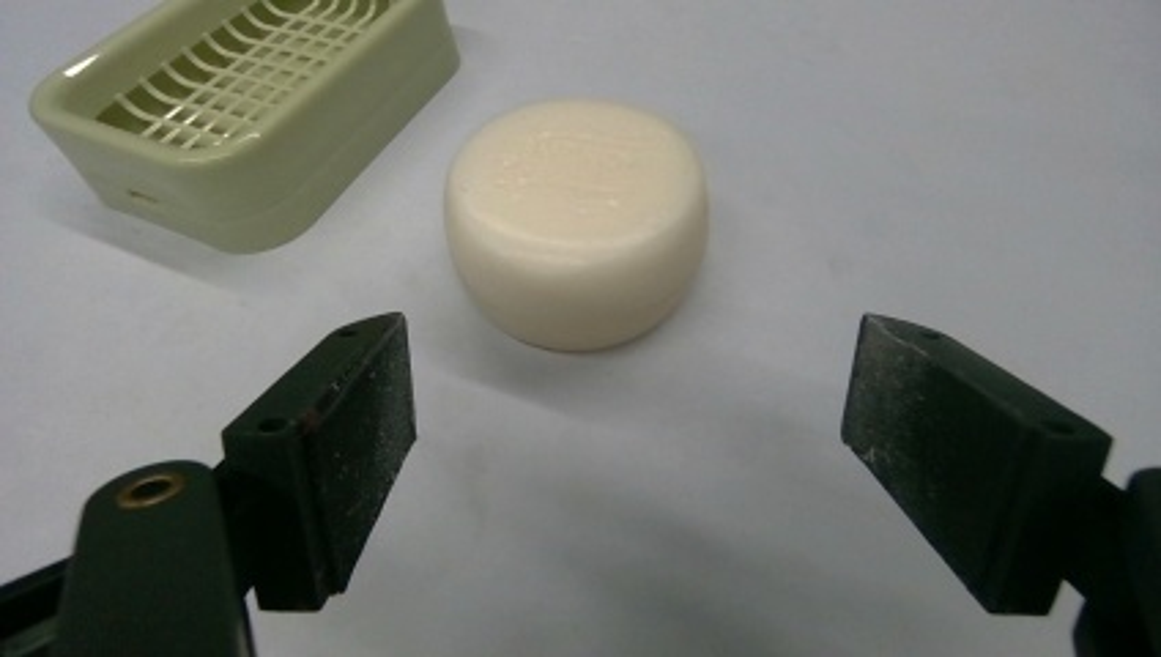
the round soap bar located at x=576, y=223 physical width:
6.2 cm
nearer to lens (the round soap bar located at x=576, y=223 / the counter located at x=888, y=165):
the round soap bar
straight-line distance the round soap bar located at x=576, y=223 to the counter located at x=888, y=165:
12.2 cm
